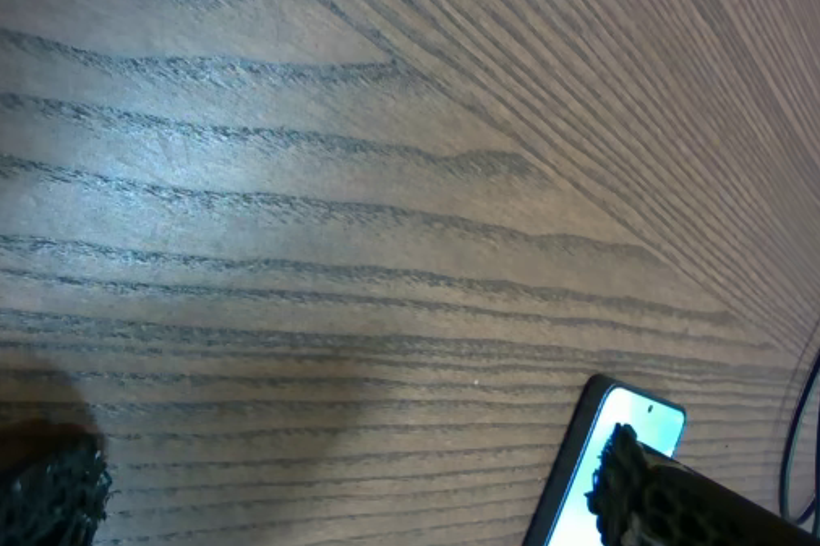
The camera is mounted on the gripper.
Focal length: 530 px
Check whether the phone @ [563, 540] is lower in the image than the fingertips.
Yes.
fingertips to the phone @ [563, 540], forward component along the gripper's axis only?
58 mm forward.
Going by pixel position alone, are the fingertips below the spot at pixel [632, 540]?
No.
